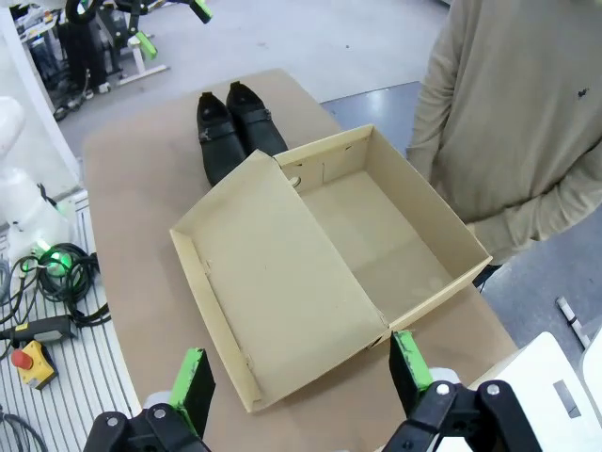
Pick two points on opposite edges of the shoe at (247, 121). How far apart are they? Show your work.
Physical size ≈ 7.5 cm
Edges: (236, 126), (269, 112)
Apparent size = √((269 − 236)² + (126 − 112)²) = 36 px
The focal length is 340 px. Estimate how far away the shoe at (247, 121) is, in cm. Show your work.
Distance = focal length × physical size / apparent size = 340 × 7.5 / 36 = 70.8 cm
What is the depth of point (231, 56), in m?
2.759
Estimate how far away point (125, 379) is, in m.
0.585
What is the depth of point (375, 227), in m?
0.632
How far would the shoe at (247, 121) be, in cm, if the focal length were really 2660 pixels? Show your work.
Distance = focal length × physical size / apparent size = 2660 × 7.5 / 36 = 554.2 cm
